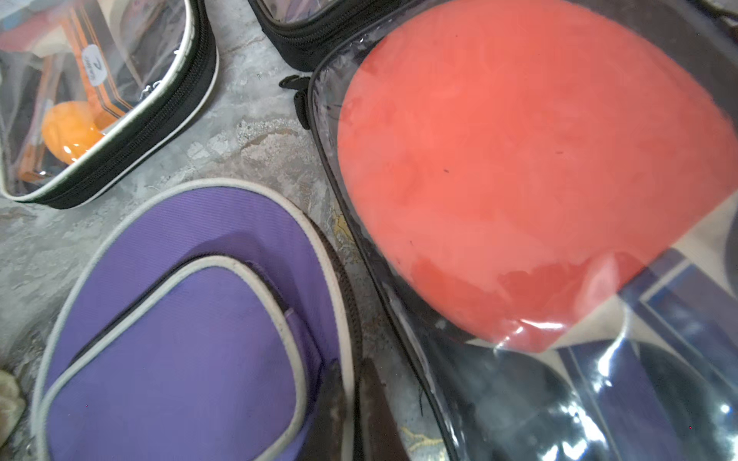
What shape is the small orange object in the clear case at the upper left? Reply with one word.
Round

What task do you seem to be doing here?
I seem to be reaching for a purple case among some table tennis sets.

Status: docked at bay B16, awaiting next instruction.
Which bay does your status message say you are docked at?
The status message says I am docked at bay B16.

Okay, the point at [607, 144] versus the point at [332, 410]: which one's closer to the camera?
point at [332, 410]

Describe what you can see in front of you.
A purple zipped case and some clear-fronted cases holding table tennis gear lie on a grey, marbled surface.

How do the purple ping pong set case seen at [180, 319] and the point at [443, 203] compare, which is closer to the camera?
point at [443, 203]

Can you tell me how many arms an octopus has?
An octopus has eight arms.

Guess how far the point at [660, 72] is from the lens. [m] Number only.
0.097

